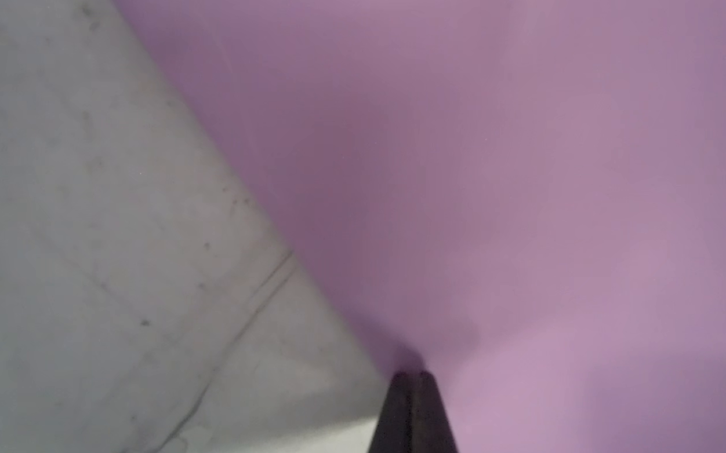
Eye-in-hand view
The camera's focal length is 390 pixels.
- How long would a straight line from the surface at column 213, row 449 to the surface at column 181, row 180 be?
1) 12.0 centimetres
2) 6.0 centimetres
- 2) 6.0 centimetres
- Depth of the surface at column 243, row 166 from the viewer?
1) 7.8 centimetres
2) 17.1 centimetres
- 1) 7.8 centimetres
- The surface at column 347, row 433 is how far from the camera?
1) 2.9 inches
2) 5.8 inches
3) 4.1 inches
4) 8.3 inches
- 3) 4.1 inches
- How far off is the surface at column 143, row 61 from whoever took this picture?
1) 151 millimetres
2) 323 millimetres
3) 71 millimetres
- 3) 71 millimetres
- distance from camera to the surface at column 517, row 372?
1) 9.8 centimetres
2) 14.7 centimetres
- 1) 9.8 centimetres
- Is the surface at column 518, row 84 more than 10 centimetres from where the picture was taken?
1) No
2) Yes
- 1) No
